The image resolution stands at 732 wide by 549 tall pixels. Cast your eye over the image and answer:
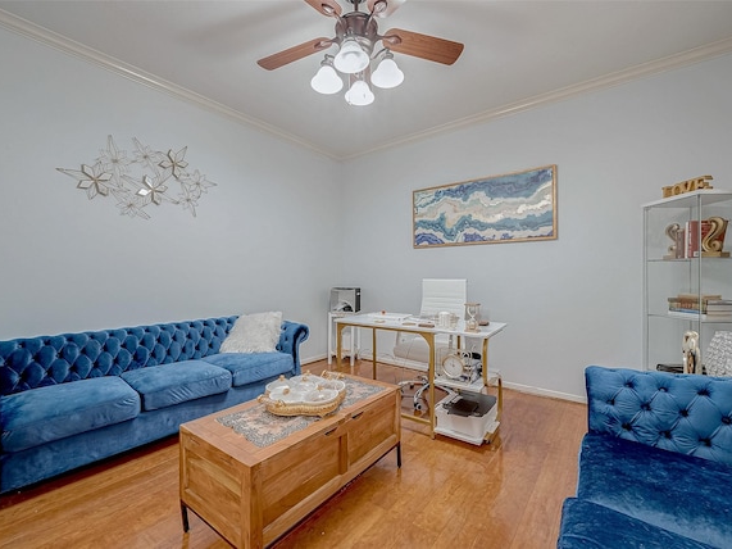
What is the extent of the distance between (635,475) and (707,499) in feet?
0.63

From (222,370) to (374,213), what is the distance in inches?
112

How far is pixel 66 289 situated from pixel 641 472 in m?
3.58

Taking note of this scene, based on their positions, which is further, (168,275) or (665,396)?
(168,275)

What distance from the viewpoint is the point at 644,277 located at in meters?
2.78

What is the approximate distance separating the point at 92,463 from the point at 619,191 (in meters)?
4.53

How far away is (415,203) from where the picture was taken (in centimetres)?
415

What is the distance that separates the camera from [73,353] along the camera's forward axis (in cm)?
230

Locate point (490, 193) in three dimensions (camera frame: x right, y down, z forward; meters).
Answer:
(1.32, -0.87, 3.61)

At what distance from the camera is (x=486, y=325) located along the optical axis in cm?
263

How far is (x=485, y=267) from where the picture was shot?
3.67m

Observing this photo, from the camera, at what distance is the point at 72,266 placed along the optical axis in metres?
2.44

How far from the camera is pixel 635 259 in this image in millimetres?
2929

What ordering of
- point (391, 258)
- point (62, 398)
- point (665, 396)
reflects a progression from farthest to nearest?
point (391, 258) > point (62, 398) > point (665, 396)

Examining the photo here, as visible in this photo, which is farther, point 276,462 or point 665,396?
point 665,396

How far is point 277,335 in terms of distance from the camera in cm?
328

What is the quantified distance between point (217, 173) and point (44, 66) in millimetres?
1412

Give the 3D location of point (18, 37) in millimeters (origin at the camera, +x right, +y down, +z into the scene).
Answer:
(-2420, -1645, 2201)

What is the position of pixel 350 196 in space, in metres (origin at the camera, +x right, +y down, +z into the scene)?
(-0.24, -1.14, 4.85)

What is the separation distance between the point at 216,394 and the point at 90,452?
2.60 ft

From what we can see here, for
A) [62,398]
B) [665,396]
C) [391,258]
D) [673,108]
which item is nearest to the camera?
[665,396]

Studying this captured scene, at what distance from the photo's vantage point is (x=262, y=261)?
3843 millimetres

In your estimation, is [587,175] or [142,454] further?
[587,175]
